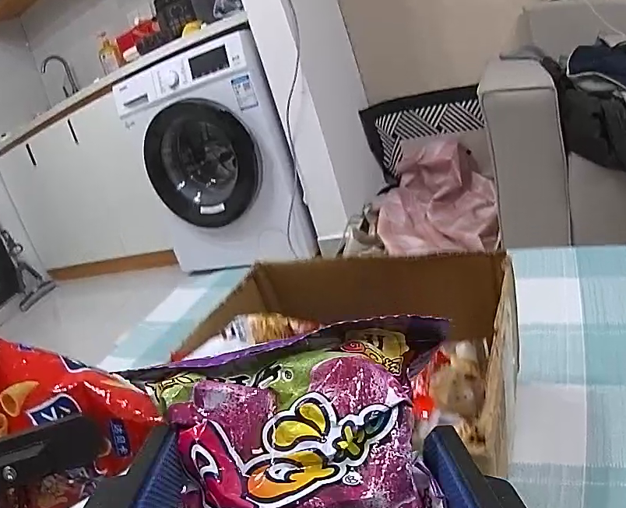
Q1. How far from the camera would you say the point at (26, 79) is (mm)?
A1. ~2247 millimetres

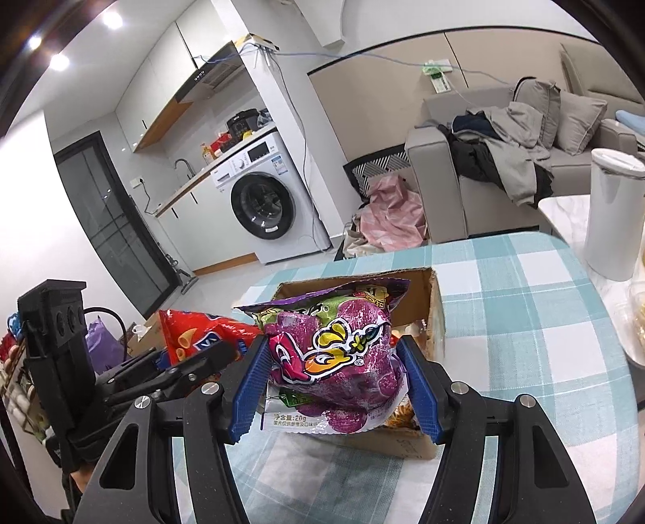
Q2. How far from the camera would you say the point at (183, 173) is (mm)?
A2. ~2051 millimetres

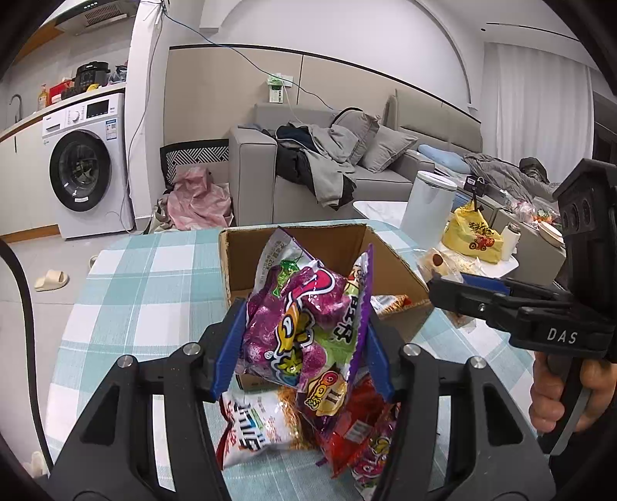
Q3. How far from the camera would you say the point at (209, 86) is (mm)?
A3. ~1618 millimetres

